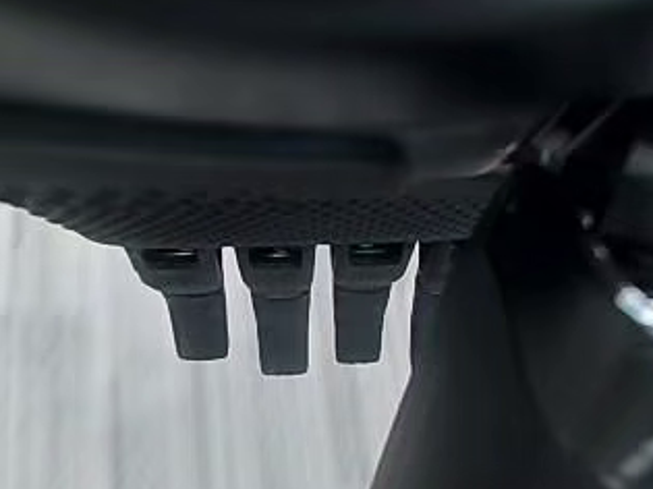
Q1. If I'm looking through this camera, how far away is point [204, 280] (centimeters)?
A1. 13.5

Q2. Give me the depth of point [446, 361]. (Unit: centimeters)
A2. 7.3

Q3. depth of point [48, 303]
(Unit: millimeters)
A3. 593

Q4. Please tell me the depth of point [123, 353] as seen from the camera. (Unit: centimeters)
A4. 58.8

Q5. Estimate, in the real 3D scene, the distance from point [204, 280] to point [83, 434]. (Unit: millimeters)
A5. 489

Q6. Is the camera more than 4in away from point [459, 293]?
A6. No

